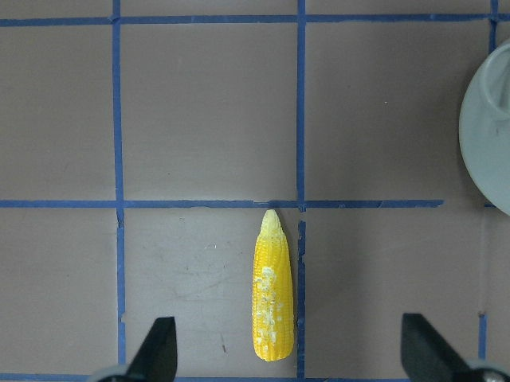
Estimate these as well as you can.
### I'm curious how long the corn is. (Unit: centimetres)
18.3

### open gripper how much for the corn, in centimetres?
4.9

### At what distance from the camera does the corn appear, in centimetres?
44.6

